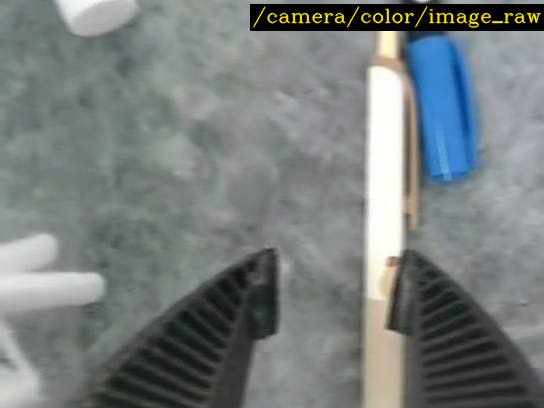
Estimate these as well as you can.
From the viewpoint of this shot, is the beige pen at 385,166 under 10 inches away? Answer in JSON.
{"result": true}
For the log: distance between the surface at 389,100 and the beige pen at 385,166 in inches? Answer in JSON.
{"result_in": 0.9}
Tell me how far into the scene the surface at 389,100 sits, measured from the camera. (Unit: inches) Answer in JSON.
{"result_in": 6.8}
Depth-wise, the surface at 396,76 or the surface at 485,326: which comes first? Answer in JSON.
{"result": "surface at 485,326"}
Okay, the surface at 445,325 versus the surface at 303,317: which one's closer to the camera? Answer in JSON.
{"result": "surface at 445,325"}
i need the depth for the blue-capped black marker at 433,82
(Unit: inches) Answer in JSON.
{"result_in": 6.8}
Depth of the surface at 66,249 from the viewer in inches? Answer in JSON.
{"result_in": 7.6}
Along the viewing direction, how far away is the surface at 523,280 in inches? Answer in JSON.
{"result_in": 7.0}
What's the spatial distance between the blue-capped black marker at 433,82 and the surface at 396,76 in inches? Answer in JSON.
{"result_in": 0.5}
